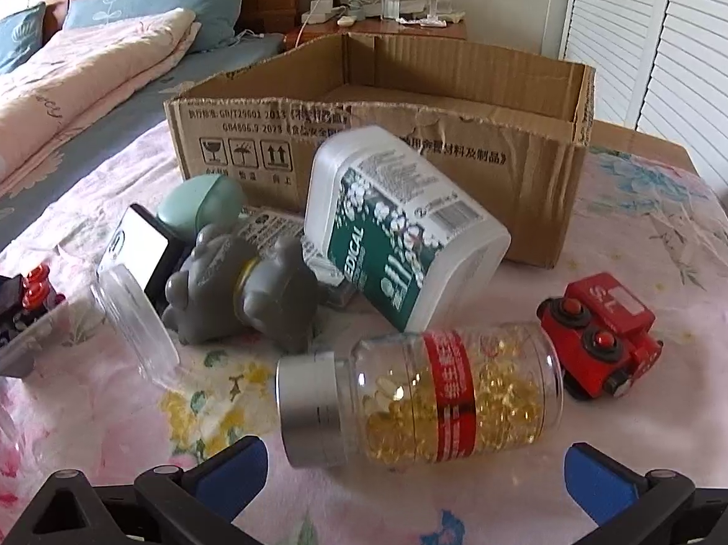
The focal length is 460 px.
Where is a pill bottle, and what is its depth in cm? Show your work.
Location: (431, 397)
Opposite edges: (279, 416), (561, 380)
Size in pixels = √((561 − 279)² + (416 − 380)²) = 284 px
True size ≈ 9.1 cm
Distance from the camera = focal length × true size ÷ size in pixels = 460 × 9.1 ÷ 284 = 14.7 cm
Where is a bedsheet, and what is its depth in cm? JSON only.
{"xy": [717, 410], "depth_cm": 18.5}
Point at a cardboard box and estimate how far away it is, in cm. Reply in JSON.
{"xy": [514, 164], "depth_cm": 20.5}
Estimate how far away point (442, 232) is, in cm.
16.4
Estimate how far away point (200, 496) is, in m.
0.091
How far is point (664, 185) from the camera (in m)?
0.342
